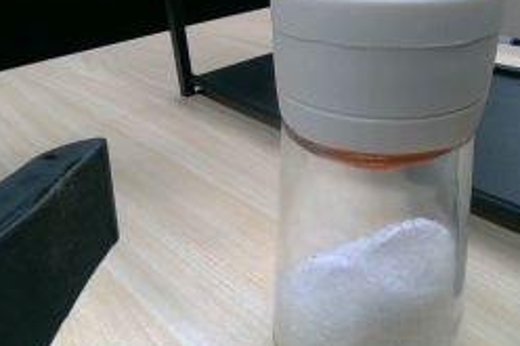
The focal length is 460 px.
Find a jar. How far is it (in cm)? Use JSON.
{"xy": [382, 175], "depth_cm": 11.4}
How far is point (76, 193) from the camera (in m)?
0.078
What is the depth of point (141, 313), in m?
0.199
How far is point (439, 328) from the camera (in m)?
0.142
